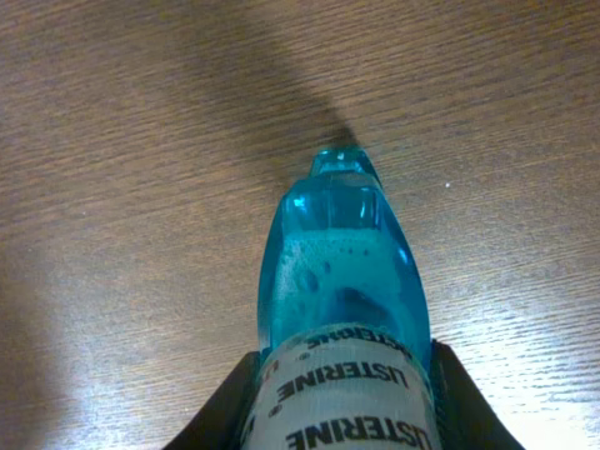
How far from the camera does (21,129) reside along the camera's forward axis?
0.717 ft

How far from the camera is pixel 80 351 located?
0.250 meters

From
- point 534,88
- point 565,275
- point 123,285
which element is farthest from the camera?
point 123,285

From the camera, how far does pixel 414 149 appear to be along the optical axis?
7.90 inches

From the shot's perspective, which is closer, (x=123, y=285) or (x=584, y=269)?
(x=584, y=269)

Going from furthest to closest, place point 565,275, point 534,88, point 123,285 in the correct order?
point 123,285 > point 565,275 > point 534,88

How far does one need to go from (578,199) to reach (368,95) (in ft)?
0.393

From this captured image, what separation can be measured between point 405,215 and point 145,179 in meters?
0.138

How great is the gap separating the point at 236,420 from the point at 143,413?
0.230 meters

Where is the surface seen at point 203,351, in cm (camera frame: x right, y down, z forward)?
(-5.7, 7.5, 24.2)

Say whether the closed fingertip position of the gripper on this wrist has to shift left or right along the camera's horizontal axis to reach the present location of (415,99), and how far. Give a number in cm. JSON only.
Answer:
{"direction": "right", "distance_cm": 5.2}

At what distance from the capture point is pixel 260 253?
222mm

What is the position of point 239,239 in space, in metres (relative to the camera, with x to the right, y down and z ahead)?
(-0.032, 0.008, 0.222)

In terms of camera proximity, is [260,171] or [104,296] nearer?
[260,171]

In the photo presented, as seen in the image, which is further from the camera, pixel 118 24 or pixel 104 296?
pixel 104 296

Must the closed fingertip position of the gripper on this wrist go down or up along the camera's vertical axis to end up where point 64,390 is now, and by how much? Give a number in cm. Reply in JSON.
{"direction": "down", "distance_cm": 6.8}

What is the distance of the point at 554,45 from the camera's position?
0.182 metres

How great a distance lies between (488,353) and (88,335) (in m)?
0.234

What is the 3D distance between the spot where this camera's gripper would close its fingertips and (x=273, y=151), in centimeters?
13.6

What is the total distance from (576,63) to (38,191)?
0.926 feet

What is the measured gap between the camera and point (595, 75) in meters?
0.184

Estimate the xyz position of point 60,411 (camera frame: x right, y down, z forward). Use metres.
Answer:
(-0.151, 0.118, 0.263)

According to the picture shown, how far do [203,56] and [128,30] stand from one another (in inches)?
1.51

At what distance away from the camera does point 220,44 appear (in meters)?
0.198

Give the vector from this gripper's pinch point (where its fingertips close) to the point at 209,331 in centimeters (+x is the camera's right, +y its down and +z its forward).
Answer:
(-5.7, 2.7, 14.3)

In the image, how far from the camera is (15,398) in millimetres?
264

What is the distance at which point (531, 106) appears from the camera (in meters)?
0.190
